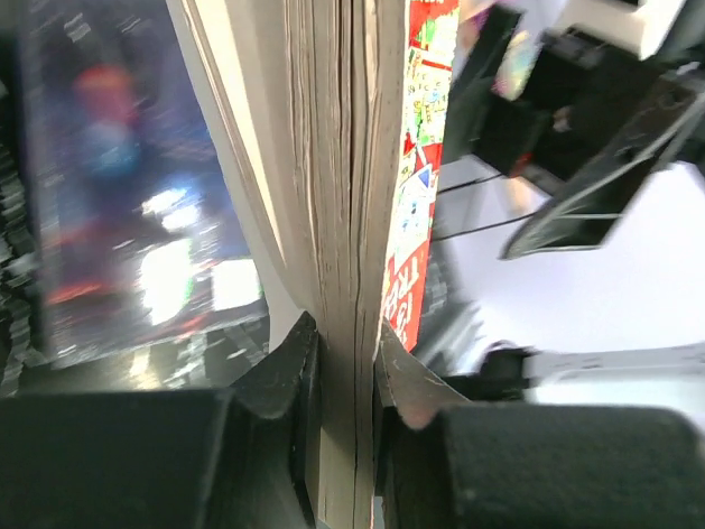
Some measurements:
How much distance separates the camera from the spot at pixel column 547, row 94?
28.7 cm

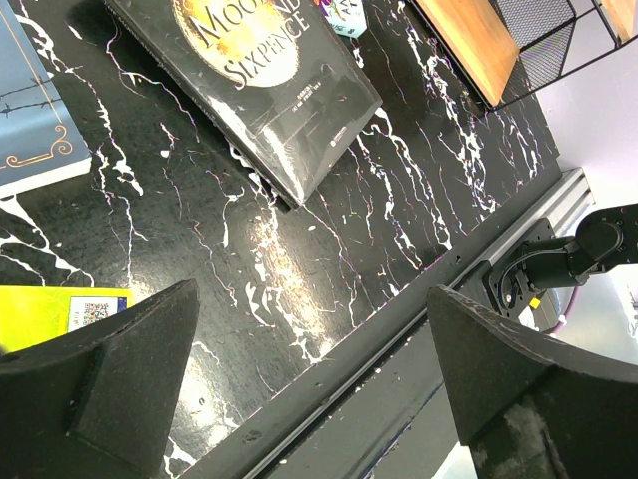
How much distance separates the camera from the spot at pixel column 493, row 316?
10.8 cm

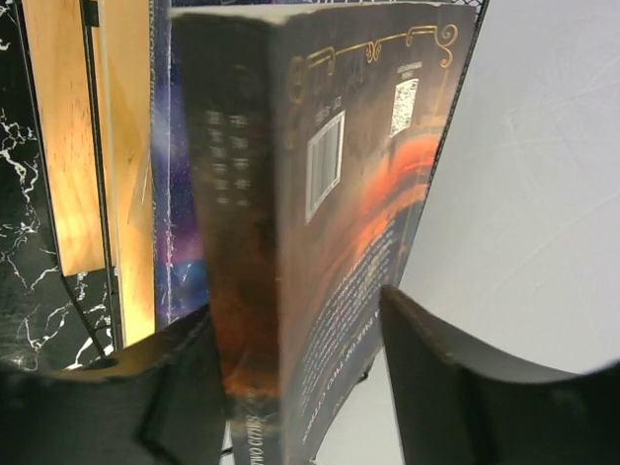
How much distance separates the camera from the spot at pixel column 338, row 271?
13.5 cm

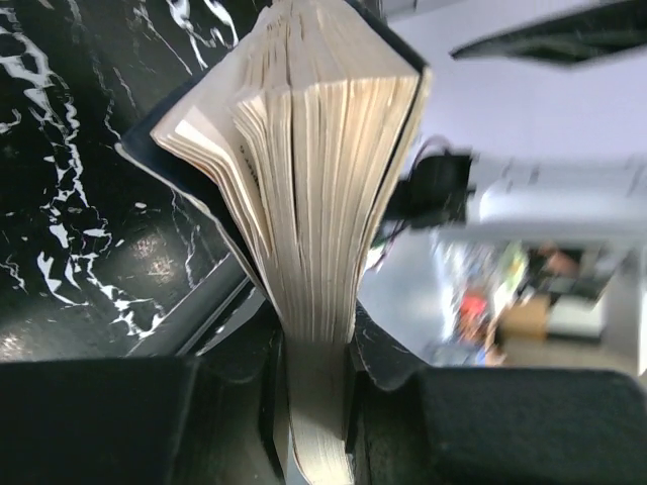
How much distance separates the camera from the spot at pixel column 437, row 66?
69.4 cm

